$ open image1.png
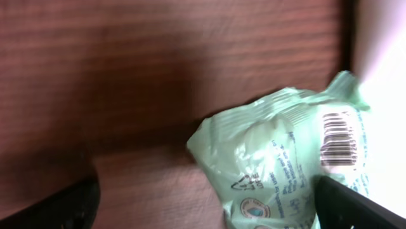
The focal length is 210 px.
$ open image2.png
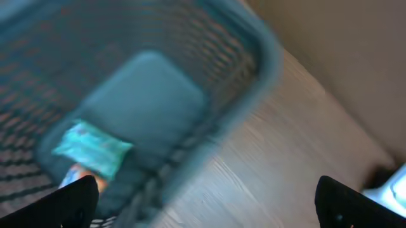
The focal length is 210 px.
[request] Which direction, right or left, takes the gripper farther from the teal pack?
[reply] right
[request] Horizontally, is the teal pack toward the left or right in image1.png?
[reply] right
